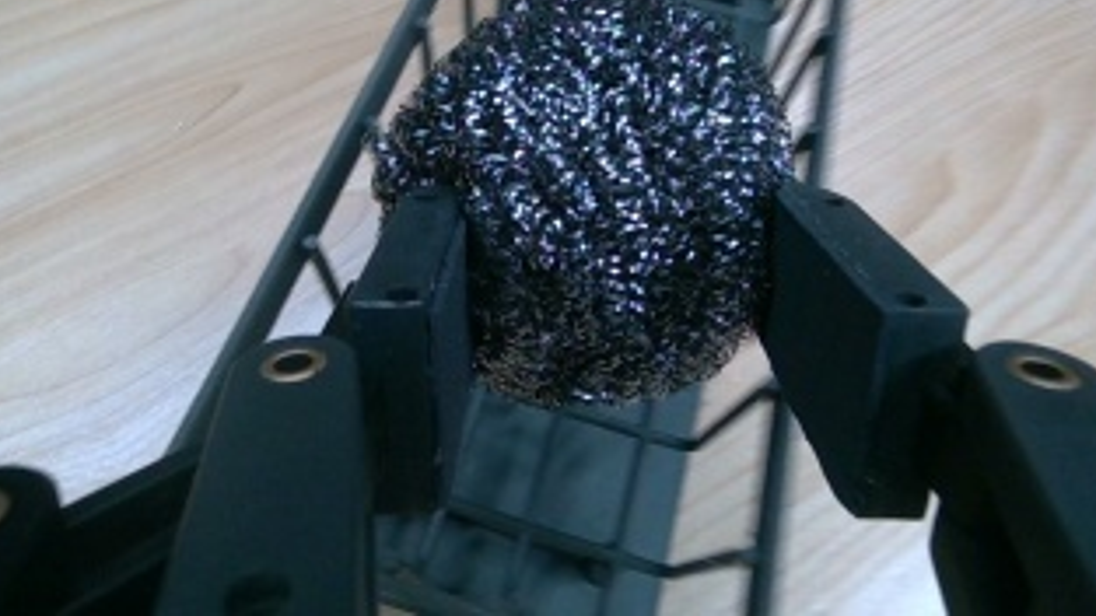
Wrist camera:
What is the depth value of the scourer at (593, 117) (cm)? It's roughly 9.5 centimetres from the lens.
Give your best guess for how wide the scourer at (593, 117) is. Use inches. It measures about 2.1 inches.
